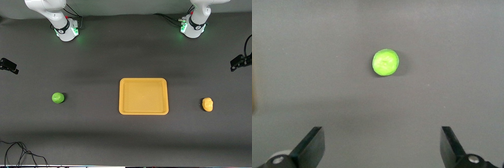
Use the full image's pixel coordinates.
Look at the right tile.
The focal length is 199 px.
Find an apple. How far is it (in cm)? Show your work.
Pixel: (386, 62)
Endpoints: (385, 48), (385, 76)
Apparent size = 76 - 48 = 28 px
Actual size ≈ 7.3 cm
Distance = focal length × actual size / apparent size = 199 × 7.3 / 28 = 51.9 cm
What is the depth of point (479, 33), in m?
0.582
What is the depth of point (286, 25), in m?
0.583
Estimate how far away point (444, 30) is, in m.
0.581
